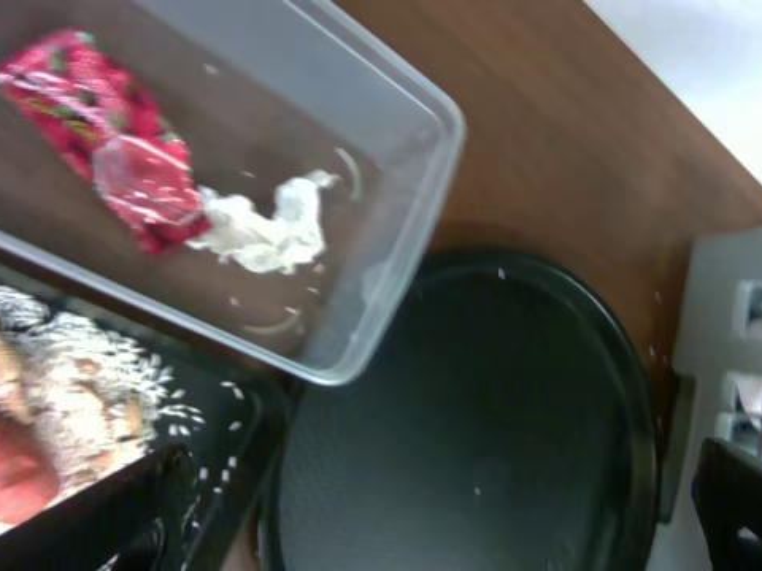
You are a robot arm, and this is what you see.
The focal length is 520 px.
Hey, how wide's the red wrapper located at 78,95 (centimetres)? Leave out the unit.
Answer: 5.8
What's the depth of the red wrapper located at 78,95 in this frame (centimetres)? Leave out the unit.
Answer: 28.7
